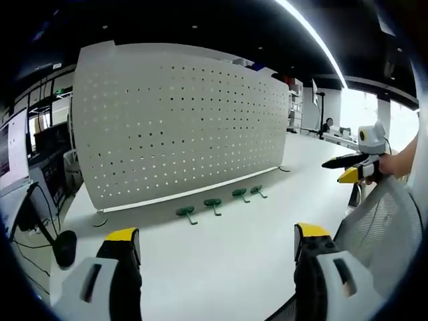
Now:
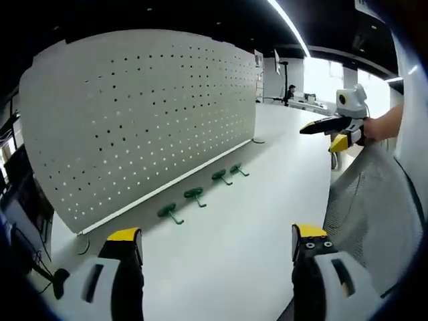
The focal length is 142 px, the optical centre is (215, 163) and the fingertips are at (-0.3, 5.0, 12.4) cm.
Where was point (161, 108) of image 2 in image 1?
[198, 125]
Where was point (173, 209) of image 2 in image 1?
[190, 212]
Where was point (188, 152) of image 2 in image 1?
[216, 168]
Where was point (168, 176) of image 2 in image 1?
[193, 185]
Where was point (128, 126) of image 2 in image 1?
[166, 133]
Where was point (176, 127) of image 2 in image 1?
[208, 143]
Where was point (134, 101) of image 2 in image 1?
[174, 115]
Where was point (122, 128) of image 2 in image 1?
[162, 134]
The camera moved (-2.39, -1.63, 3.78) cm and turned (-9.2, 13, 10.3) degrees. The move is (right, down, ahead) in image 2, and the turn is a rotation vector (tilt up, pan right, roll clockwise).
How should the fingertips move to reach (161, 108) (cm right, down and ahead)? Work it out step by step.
In image 1: (198, 125)
Lens distortion: too large to triangulate
Estimated depth ≈ 26.6 cm
Right of the camera ≈ -11.4 cm
Down from the camera ≈ -11.5 cm
From the fingertips = (right, down, depth) - fingertips = (-11.4, -11.5, 26.6) - (-0.3, 5.0, 12.4) = (-11.1, -16.5, 14.2) cm
Between the fingers? no
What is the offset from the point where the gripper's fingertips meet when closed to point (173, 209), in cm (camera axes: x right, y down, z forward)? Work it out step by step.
In image 1: (190, 212)
Lens distortion: small
Corrected for the turn = (190, 212) rotated by (9.2, -13, -10.3) degrees = (164, 196)
Parallax in y = 196 - 209 = -13 px
Pixels from centre = 196 - 163 = 33 px
Depth = (focal length · move down - pixels from centre · move ahead) / parallax = (142 · (-1.63) - 33 · 3.78) / (-13) = (-231.46 - 124.74) / (-13) = -356.2 / (-13) = 27.4 cm
Right of the camera ≈ -8.8 cm
Down from the camera ≈ 9.6 cm
From the fingertips = (right, down, depth) - fingertips = (-8.8, 9.6, 27.4) - (-0.3, 5.0, 12.4) = (-8.5, 4.6, 15.0) cm
Between the fingers? no
